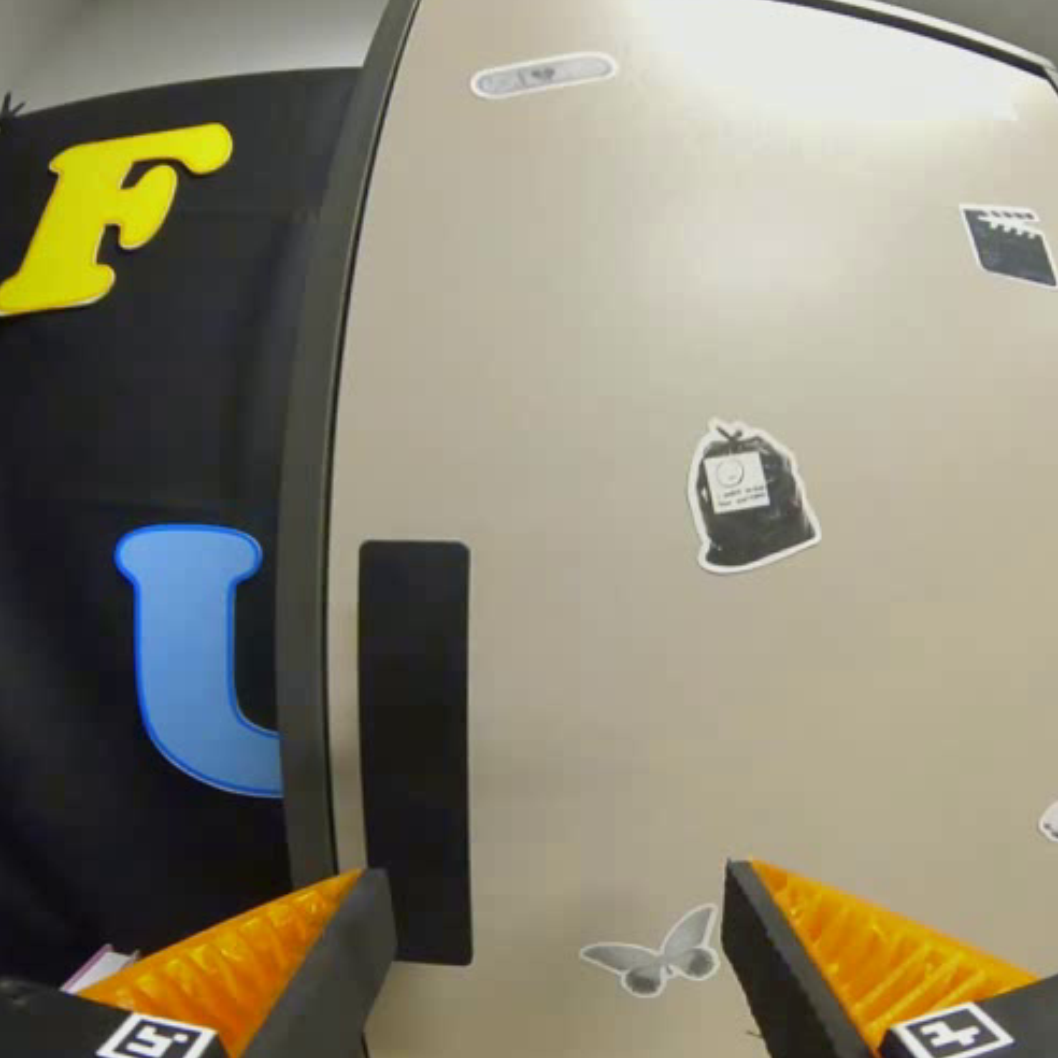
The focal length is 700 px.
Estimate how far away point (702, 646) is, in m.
0.201
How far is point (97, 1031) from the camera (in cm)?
5.9
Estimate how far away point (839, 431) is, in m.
0.204
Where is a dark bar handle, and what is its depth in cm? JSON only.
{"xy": [407, 568], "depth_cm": 19.6}
